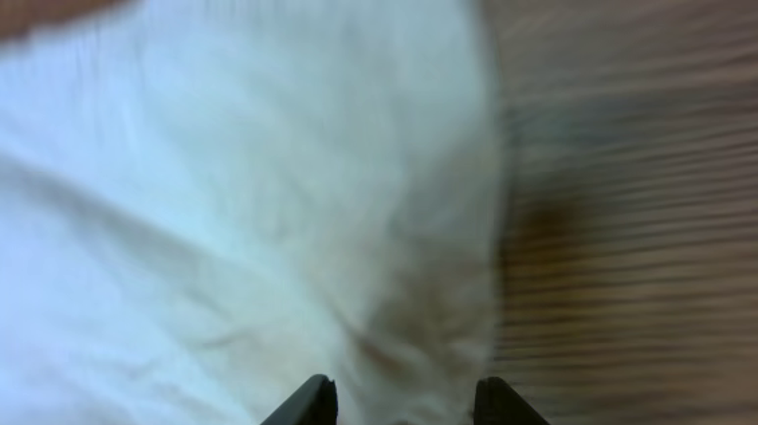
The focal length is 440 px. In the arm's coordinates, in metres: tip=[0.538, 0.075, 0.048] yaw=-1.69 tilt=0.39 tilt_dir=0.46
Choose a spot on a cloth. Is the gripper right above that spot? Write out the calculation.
Cloth: pixel (239, 160)
Where the gripper would land: (440, 325)
Gap right in the picture ≈ -0.075 m
Gap up in the picture ≈ 0.056 m
Picture right, in the arm's axes = (cos(yaw), sin(yaw)) = (cos(-1.69), sin(-1.69)) = (-0.119, -0.993)
Picture up, in the arm's axes = (-sin(yaw), cos(yaw)) = (0.993, -0.119)
Move = gap right × picture right + gap up × picture up = -0.075 × (-0.119, -0.993) + 0.056 × (0.993, -0.119) = (0.065, 0.068) m
New position = tip + move = (0.538, 0.075) + (0.065, 0.068) = (0.603, 0.143) m
Distance to move = √(0.065² + 0.068²) = 0.094 m
Lined up (within 0.02 m)? 0.094 ≥ 0.02, so no
